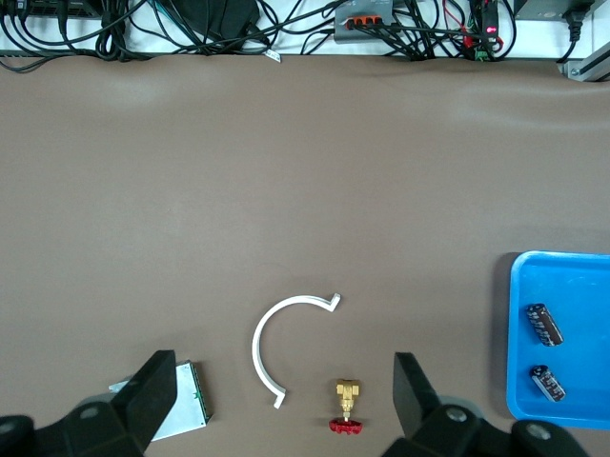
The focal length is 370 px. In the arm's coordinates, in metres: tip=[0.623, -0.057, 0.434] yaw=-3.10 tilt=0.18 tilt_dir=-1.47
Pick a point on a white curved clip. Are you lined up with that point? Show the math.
White curved clip: at (301, 299)
Spot straight below the gripper: (305, 298)
Offset right in the picture ≈ -0.007 m
Offset up in the picture ≈ -0.003 m
Picture right, in the arm's axes = (cos(yaw), sin(yaw)) = (cos(-3.10), sin(-3.10)) = (-0.999, -0.042)
Picture up, in the arm's axes = (-sin(yaw), cos(yaw)) = (0.042, -0.999)
Move = offset right × picture right + offset up × picture up = -0.007 × (-0.999, -0.042) + (-0.003) × (0.042, -0.999) = (0.007, 0.003) m
New position = tip + move = (0.623, -0.057) + (0.007, 0.003) = (0.630, -0.054) m
Distance to move = √(0.007² + 0.003²) = 0.008 m
Lined up (within 0.02 m)? 0.008 < 0.02, so yes
